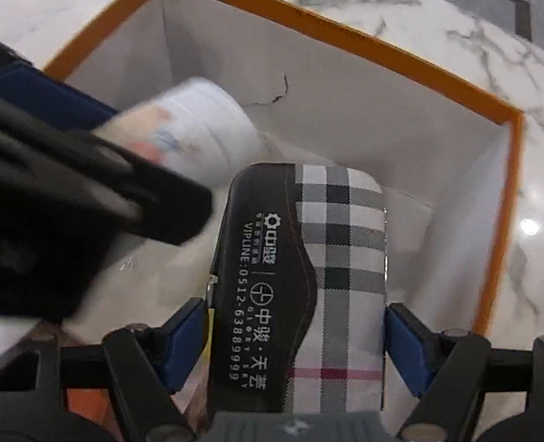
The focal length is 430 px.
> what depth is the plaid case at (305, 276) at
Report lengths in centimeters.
Depth: 13.1 centimeters.
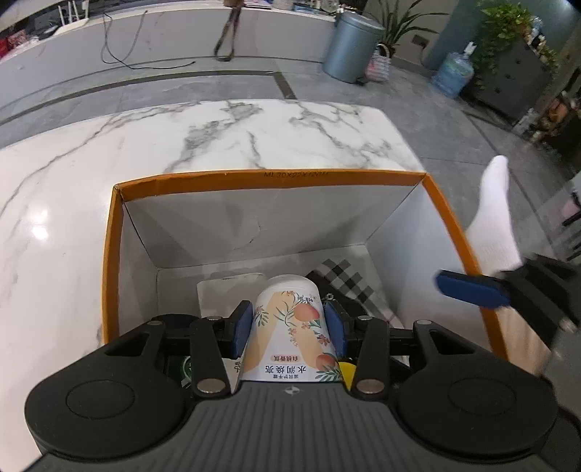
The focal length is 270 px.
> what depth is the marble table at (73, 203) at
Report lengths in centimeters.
Depth: 22.1 centimeters.
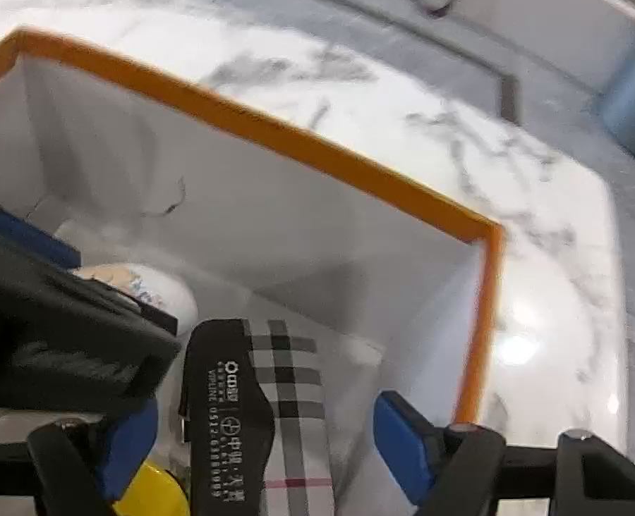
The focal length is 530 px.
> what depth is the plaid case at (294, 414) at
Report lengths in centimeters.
Depth: 22.2 centimeters.
